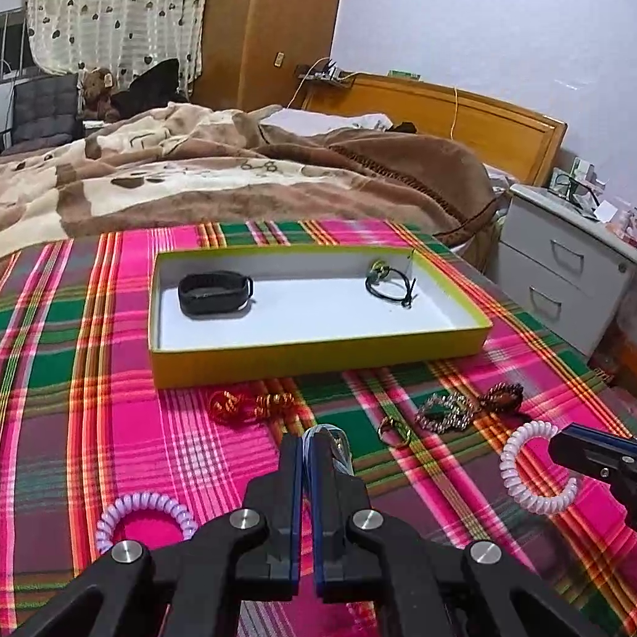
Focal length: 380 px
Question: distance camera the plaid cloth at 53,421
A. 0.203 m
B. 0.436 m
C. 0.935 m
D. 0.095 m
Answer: A

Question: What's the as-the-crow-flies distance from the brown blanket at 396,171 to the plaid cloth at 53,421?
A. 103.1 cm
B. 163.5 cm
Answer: A

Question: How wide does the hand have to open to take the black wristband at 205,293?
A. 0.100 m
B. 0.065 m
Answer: B

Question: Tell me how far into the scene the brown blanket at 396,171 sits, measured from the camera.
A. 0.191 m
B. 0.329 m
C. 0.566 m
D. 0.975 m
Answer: D

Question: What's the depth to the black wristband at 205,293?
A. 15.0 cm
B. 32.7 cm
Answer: B

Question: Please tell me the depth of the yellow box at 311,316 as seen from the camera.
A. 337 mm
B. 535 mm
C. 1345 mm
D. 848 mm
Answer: A

